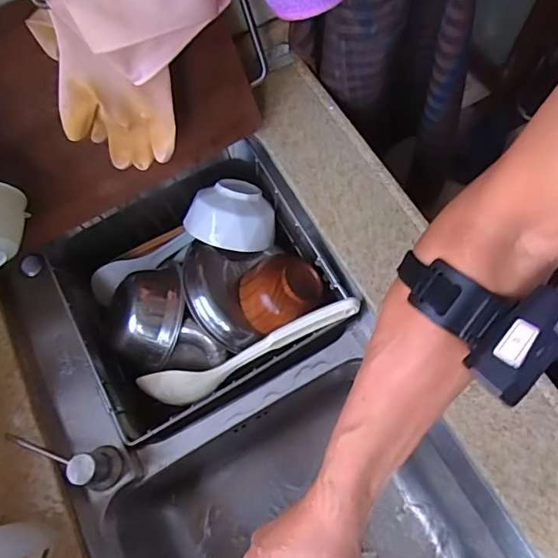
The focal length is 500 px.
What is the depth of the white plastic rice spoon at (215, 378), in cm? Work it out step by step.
Edge pixels: (143, 392), (360, 307)
True size across the view ≈ 27.7 cm
Size in pixels = √((360 - 143)² + (392 - 307)²) = 233 px
Depth = focal length × true size / size in pixels = 500 × 27.7 / 233 = 59.4 cm
